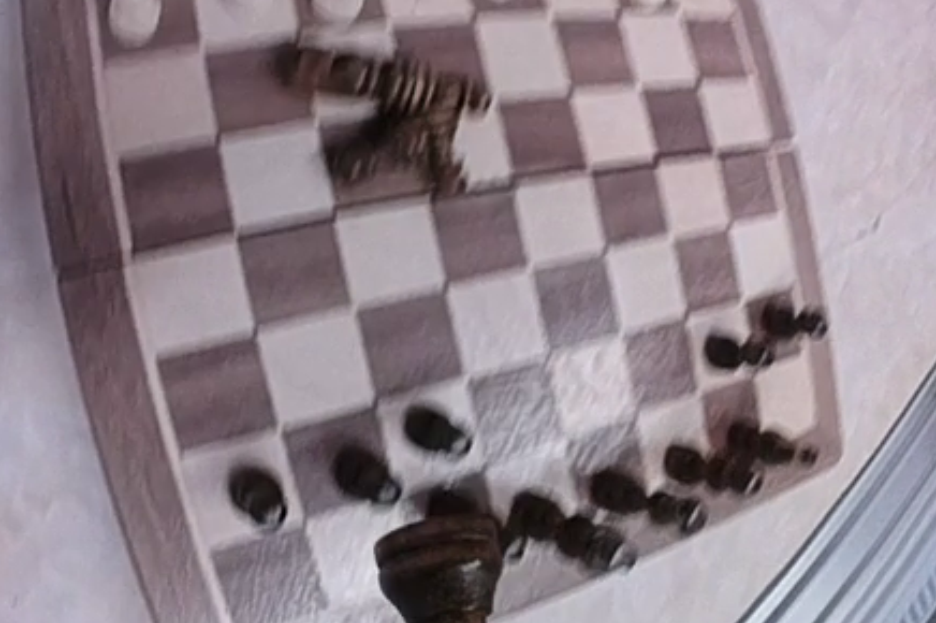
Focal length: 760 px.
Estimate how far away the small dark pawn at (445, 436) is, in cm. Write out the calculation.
True size ≈ 2.3 cm
Edge pixels: (404, 416), (469, 449)
Size in pixels = sqrt((469 - 404)^2 + (449 - 416)^2) = 73 px
Distance = focal length * true size / size in pixels = 760 * 2.3 / 73 = 23.9 cm
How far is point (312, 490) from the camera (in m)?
0.22
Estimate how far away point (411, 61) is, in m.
0.23
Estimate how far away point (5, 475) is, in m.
0.21
